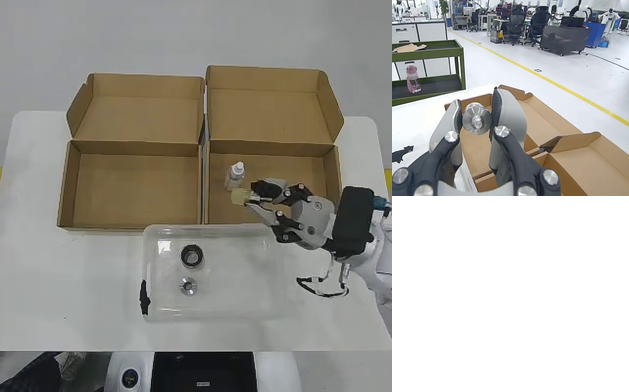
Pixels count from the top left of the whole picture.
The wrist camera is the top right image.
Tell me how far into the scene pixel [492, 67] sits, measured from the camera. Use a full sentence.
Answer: Pixel [492, 67] sits 2.600m from the camera.
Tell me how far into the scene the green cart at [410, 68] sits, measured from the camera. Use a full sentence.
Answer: The green cart at [410, 68] sits 0.953m from the camera.
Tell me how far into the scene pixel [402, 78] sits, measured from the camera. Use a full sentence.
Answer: Pixel [402, 78] sits 1.744m from the camera.
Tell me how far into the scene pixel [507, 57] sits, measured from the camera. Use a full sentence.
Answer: Pixel [507, 57] sits 3.197m from the camera.
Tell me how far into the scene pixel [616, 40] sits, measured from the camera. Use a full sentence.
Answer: Pixel [616, 40] sits 5.314m from the camera.
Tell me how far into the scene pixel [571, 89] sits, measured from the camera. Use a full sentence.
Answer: Pixel [571, 89] sits 2.148m from the camera.
